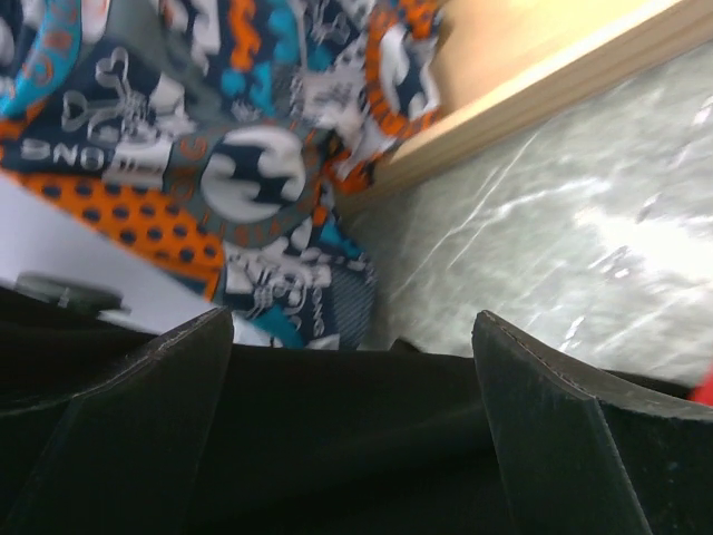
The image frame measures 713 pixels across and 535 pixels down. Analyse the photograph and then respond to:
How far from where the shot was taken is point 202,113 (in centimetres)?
39.5

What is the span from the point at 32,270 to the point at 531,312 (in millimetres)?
639

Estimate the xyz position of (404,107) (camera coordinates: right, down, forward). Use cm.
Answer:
(4.4, -17.7, 49.4)

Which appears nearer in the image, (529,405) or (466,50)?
(529,405)

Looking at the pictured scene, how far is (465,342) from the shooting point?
41.0 centimetres

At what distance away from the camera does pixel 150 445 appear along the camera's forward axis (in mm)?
94

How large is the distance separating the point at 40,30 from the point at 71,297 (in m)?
0.349

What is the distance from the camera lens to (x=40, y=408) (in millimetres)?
66

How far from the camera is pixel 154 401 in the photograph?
95mm

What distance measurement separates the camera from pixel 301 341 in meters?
0.433

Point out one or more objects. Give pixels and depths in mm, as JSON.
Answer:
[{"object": "orange-and-blue garment", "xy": [257, 168], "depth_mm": 396}]

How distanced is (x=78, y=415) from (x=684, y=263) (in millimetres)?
336

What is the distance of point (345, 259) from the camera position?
0.524 metres

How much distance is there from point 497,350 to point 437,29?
49.0 cm

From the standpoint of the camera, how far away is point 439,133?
0.421 metres

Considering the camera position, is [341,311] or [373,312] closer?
[341,311]

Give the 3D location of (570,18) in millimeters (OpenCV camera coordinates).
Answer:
(183, -220, 387)

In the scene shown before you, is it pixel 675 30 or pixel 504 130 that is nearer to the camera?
pixel 675 30
